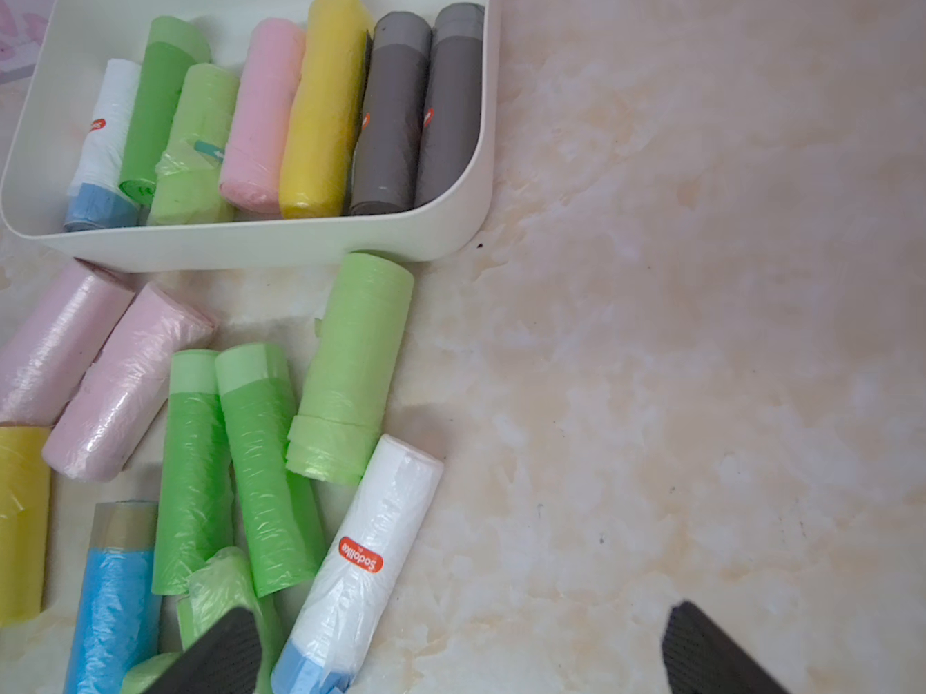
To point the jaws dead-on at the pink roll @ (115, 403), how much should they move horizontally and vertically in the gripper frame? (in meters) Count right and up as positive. -0.233, -0.074
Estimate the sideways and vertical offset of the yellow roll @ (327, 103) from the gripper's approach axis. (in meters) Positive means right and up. -0.091, 0.098
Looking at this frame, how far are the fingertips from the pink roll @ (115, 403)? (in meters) 0.322
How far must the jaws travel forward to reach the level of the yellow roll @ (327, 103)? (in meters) 0.306
